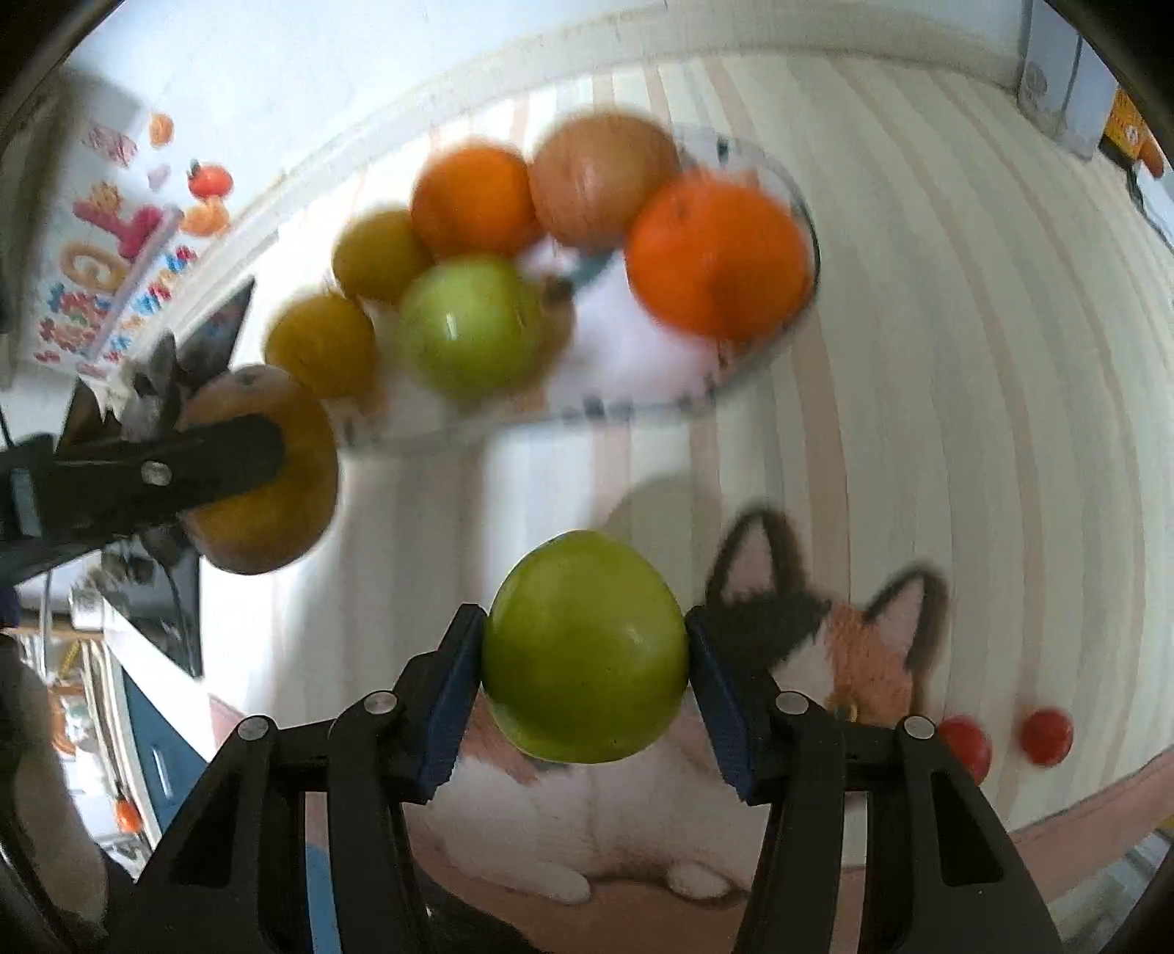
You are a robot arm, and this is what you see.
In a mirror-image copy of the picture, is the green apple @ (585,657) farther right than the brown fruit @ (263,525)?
No.
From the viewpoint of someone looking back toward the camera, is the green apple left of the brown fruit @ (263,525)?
Yes.
